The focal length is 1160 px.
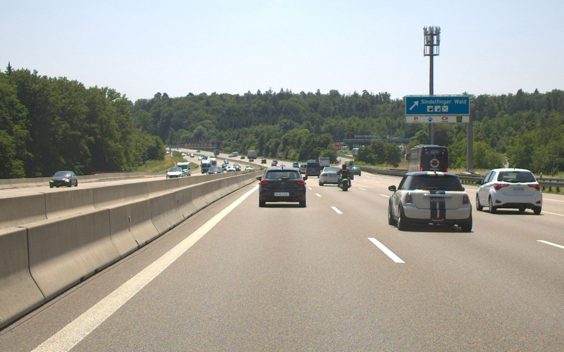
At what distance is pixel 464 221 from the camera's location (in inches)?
992

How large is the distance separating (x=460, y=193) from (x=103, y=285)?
12543mm

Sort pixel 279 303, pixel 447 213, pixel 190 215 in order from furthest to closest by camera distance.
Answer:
1. pixel 190 215
2. pixel 447 213
3. pixel 279 303

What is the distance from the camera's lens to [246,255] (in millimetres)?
19627

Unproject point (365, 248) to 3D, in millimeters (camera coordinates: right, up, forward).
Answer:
(1501, -1306, 20880)

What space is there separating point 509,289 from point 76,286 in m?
5.33

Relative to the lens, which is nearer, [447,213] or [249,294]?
[249,294]

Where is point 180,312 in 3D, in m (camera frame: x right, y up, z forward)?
(-1.05, -1.41, 11.99)

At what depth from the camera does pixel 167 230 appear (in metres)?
24.4

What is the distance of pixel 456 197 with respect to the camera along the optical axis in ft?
82.5

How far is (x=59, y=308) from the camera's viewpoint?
12211 mm

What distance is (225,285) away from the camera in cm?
1468

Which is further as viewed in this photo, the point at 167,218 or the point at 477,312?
the point at 167,218

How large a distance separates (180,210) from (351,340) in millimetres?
19085

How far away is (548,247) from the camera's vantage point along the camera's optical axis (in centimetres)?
2205

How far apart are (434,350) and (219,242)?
43.7ft

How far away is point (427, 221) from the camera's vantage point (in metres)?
25.3

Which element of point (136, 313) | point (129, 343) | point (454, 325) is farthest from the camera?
point (136, 313)

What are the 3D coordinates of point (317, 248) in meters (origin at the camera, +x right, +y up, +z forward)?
(0.64, -1.31, 20.93)

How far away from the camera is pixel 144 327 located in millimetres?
10801

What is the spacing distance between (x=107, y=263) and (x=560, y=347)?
8035 millimetres

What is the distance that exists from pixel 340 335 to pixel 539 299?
3.70 m

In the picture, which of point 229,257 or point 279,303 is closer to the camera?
point 279,303
